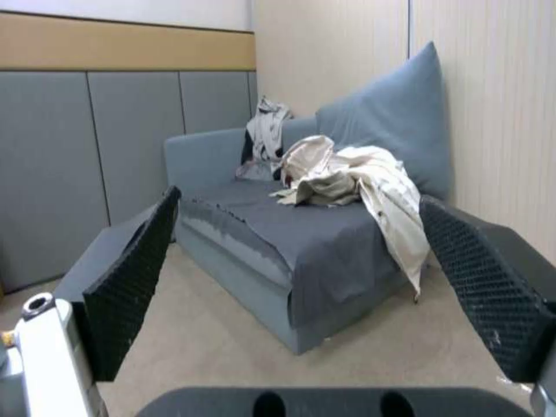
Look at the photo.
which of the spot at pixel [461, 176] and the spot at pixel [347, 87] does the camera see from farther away The spot at pixel [347, 87]
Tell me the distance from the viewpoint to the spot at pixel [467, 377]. 2.3 feet
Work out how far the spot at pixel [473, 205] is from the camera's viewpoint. 3.4 feet
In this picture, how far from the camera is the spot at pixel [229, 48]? 6.6 feet
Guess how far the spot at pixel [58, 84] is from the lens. 5.0 feet
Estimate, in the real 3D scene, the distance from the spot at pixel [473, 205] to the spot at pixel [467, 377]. 1.8 feet
